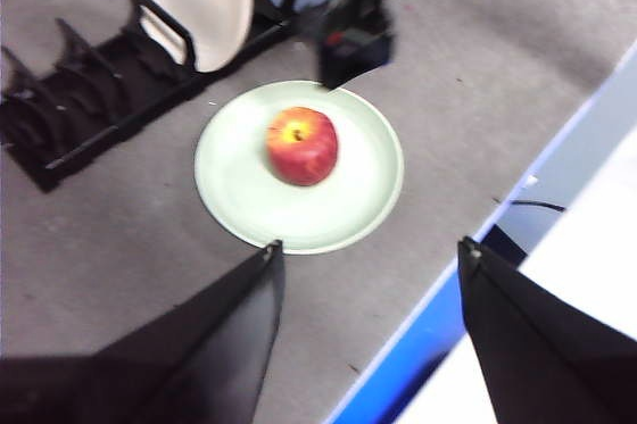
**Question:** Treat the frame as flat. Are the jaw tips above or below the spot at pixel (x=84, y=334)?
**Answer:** above

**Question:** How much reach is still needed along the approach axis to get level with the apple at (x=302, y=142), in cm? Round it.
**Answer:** 34 centimeters

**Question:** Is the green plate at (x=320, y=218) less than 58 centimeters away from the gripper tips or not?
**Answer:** yes

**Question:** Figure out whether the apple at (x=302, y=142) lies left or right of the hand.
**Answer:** left

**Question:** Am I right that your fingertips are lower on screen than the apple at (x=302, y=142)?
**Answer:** yes

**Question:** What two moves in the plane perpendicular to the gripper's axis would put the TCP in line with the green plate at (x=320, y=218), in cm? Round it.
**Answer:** 5 centimeters to the left / 16 centimeters down

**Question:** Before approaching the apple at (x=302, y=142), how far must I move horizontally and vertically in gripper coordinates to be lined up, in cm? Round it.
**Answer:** 7 centimeters to the left / 9 centimeters down

